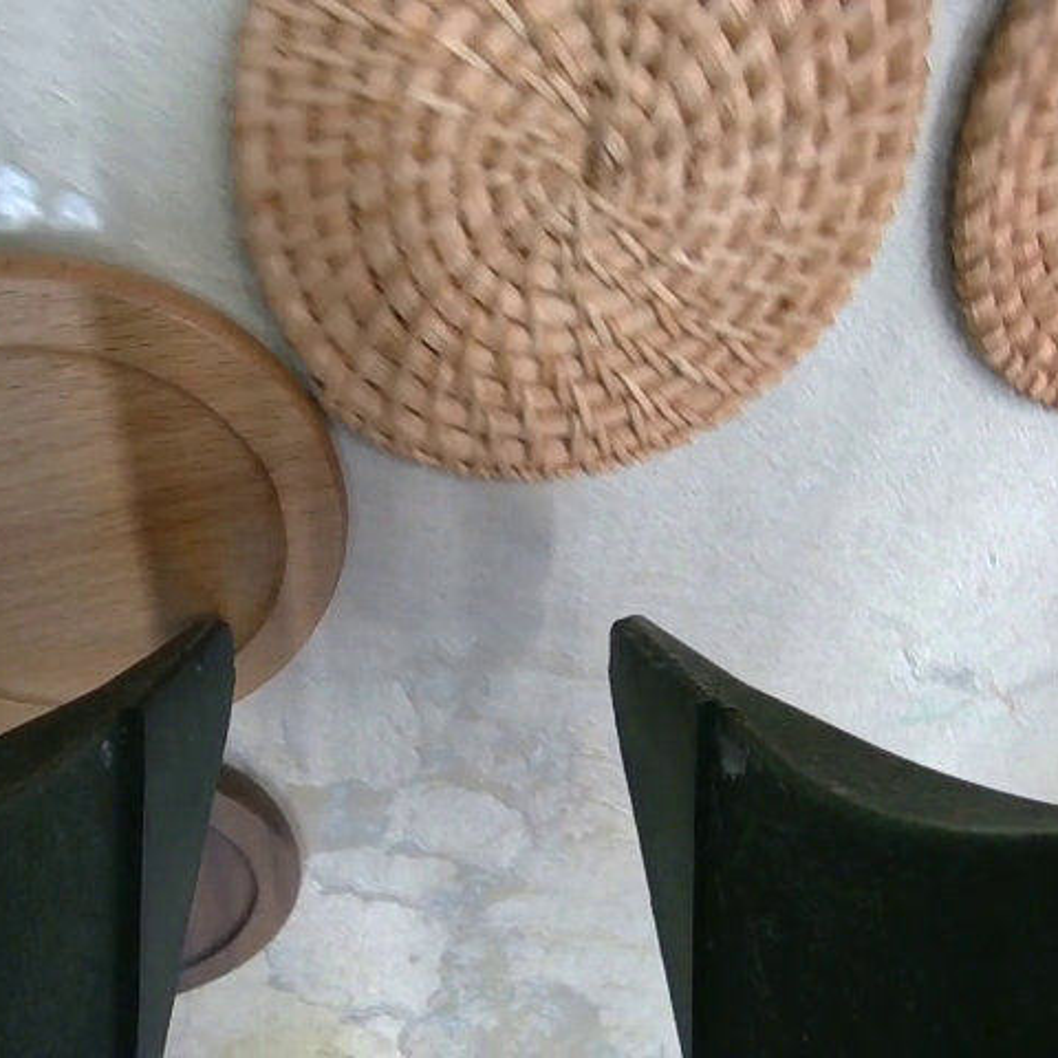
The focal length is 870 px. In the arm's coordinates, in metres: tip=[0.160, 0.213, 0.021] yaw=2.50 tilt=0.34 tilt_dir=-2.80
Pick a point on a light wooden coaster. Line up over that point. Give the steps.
Light wooden coaster: pixel (12, 463)
Going straight down, the gripper lands at: (406, 583)
Gap right in the picture ≈ -0.060 m
Gap up in the picture ≈ 0.035 m
Picture right, in the arm's axes = (cos(yaw), sin(yaw)) = (cos(2.50), sin(2.50)) = (-0.801, 0.598)
Picture up, in the arm's axes = (-sin(yaw), cos(yaw)) = (-0.598, -0.801)
Move = gap right × picture right + gap up × picture up = -0.060 × (-0.801, 0.598) + 0.035 × (-0.598, -0.801) = (0.027, -0.064) m
Target = tip + move = (0.160, 0.213) + (0.027, -0.064) = (0.187, 0.149) m
Distance to move = √(0.027² + (-0.064)²) = 0.069 m
Already lined up (within 0.02 m)? 0.069 ≥ 0.02, so no
